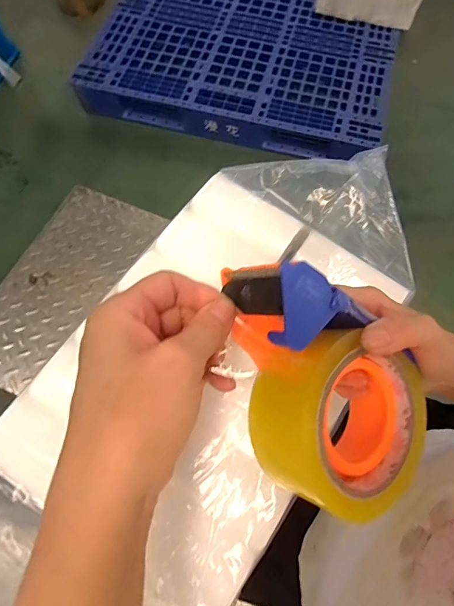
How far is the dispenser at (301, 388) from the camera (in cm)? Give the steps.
Endpoints: (304, 261), (351, 522)
True size: about 15.4 cm
Apparent size = sqrt((351 - 304)^2 + (522 - 261)^2) = 265 px
Focal length: about 390 px
Depth = focal length * true size / apparent size = 390 * 15.4 / 265 = 22.7 cm
